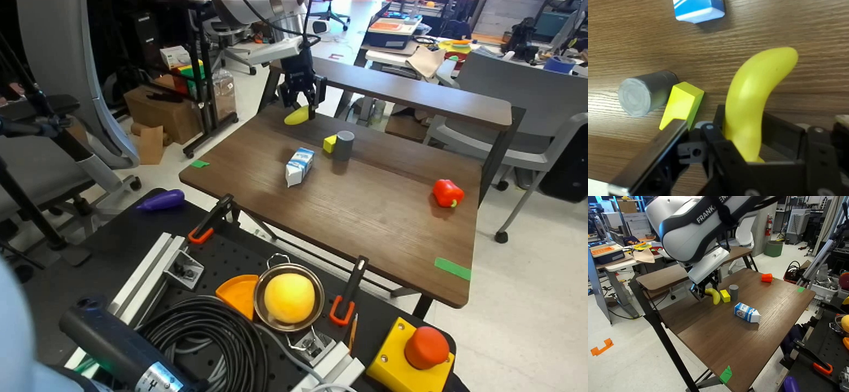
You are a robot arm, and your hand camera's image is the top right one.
[request] How long is the grey cylinder @ [648, 91] in reality?
[reply] 0.058 m.
[request] To pick up the grey cylinder @ [648, 91], how wide is it across?
[reply] Just about 0.040 m.
